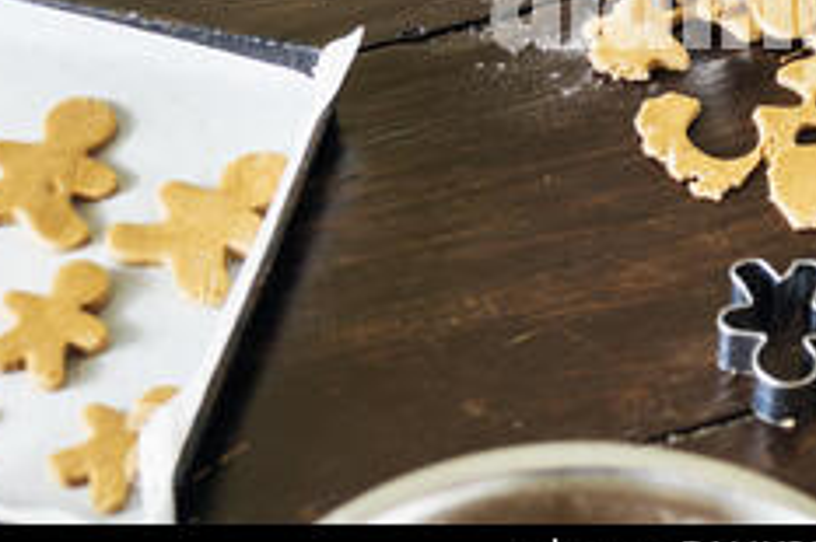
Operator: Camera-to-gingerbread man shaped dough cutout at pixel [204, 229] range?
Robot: 45.7 inches, roughly.
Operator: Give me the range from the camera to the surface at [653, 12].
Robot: I'd say 48.9 inches.
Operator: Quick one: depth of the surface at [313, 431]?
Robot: Close to 42.8 inches.
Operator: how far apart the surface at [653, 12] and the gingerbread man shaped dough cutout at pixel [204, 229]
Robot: About 8.9 inches, straight-line.
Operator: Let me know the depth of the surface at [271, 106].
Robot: Depth: 47.8 inches.
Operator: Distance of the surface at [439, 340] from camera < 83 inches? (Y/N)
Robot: Y
